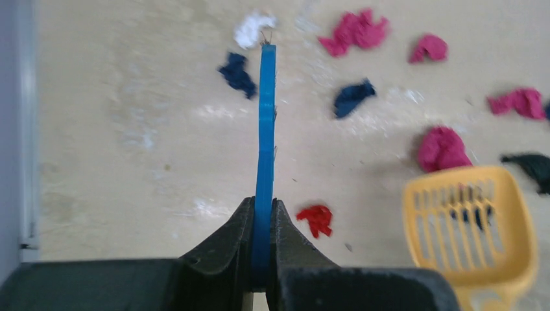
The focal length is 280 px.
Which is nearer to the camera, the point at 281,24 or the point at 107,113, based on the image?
the point at 281,24

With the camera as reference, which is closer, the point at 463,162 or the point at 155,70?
the point at 463,162

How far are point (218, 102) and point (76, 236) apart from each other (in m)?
0.278

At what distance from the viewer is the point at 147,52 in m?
0.353

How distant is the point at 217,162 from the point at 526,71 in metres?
0.396

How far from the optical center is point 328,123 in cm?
35.2

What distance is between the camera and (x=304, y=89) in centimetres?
34.8

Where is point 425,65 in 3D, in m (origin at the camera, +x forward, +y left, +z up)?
(0.337, -0.179, 0.112)

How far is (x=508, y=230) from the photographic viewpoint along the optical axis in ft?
0.820

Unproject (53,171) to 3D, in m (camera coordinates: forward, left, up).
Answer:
(0.379, 0.311, -0.019)

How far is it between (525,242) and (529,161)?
14.8 cm

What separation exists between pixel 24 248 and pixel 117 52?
1.085ft

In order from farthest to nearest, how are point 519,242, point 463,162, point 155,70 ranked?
1. point 155,70
2. point 463,162
3. point 519,242

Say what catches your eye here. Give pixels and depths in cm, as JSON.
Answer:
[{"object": "yellow scoop", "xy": [481, 273], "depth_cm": 24.7}]

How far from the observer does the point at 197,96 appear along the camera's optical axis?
14.02 inches

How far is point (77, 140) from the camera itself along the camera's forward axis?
372 millimetres

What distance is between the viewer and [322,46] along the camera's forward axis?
340mm

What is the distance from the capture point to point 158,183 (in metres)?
0.373
